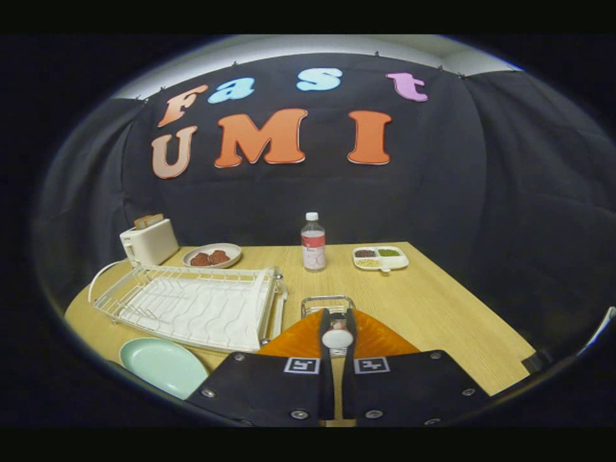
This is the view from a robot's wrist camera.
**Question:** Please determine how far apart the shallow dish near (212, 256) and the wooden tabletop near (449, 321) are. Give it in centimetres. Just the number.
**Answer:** 66.4

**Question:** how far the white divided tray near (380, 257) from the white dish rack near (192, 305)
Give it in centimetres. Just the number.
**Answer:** 51.8

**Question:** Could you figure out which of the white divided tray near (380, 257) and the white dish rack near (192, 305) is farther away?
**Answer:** white divided tray

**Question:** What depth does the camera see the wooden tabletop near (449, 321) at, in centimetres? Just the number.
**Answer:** 29.1

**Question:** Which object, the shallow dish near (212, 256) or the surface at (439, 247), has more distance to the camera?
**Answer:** surface at (439, 247)

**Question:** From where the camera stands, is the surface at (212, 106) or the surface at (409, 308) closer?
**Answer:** surface at (409, 308)

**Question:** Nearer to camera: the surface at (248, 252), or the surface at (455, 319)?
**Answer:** surface at (455, 319)

